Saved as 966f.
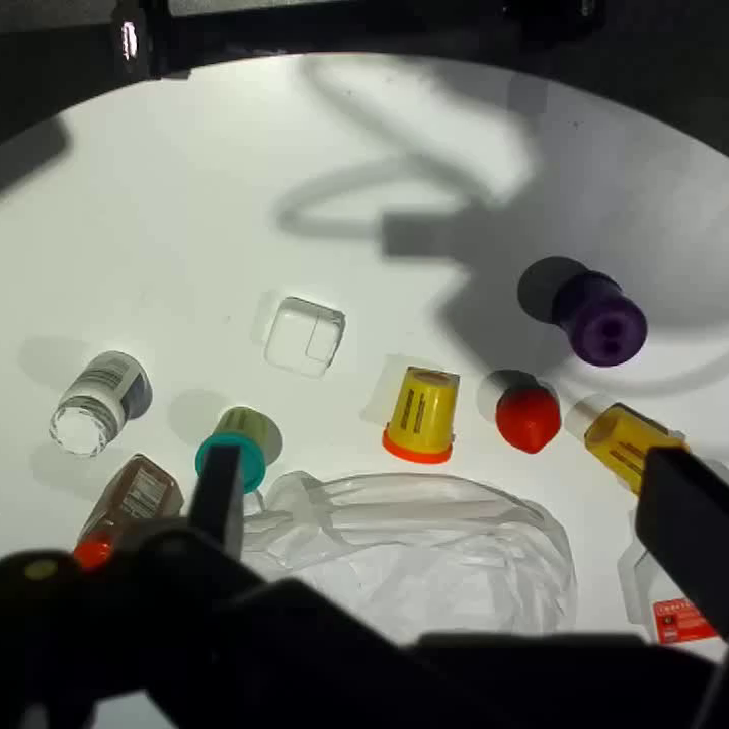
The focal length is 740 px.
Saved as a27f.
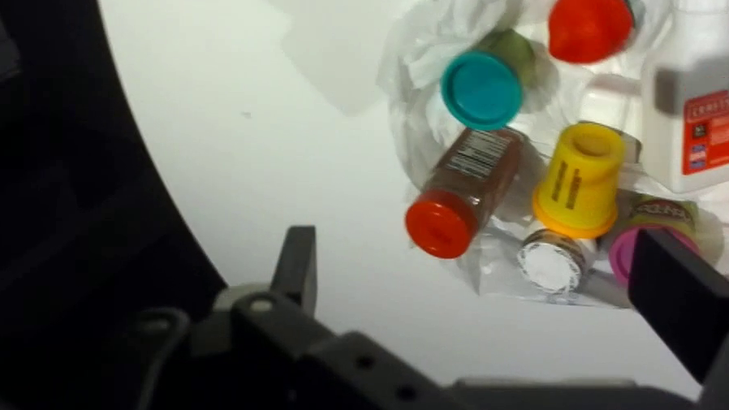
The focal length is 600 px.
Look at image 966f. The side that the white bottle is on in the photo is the left.
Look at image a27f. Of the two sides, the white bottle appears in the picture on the right.
